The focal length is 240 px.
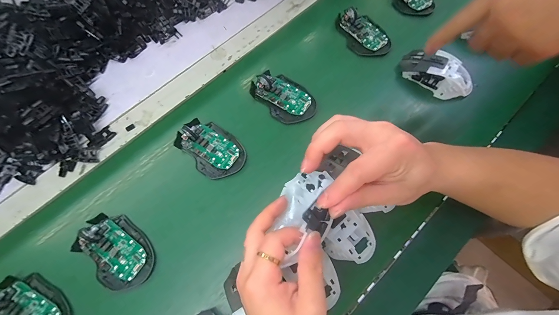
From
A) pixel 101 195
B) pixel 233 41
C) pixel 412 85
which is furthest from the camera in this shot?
pixel 233 41

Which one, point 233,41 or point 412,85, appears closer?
point 412,85

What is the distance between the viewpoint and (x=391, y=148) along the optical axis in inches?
7.99

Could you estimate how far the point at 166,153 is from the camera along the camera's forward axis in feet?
1.28

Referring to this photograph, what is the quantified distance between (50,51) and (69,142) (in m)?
0.16

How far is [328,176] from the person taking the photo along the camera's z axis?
0.26 m

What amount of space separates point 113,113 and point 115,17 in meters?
0.19

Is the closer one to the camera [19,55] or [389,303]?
[389,303]

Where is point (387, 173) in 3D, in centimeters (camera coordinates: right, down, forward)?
(9.3, 1.4, 20.9)

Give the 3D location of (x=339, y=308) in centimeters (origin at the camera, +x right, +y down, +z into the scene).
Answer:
(8.3, 20.9, 33.4)

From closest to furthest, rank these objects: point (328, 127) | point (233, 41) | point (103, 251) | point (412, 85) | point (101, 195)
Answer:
point (328, 127), point (103, 251), point (101, 195), point (412, 85), point (233, 41)

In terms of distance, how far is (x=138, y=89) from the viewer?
0.44m

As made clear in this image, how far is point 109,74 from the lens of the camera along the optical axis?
455 mm

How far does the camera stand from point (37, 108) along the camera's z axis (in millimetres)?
368

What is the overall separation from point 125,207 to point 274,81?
0.31 metres

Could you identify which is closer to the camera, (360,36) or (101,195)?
(101,195)

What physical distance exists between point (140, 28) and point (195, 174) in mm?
325

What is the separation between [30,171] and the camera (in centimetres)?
38.2

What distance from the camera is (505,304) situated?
18.04 inches

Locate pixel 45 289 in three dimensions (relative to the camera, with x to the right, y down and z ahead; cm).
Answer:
(-31.2, 17.6, 32.2)

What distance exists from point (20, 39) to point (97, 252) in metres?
0.36

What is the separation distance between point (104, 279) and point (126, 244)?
0.05 meters

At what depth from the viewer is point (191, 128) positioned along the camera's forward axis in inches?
15.01
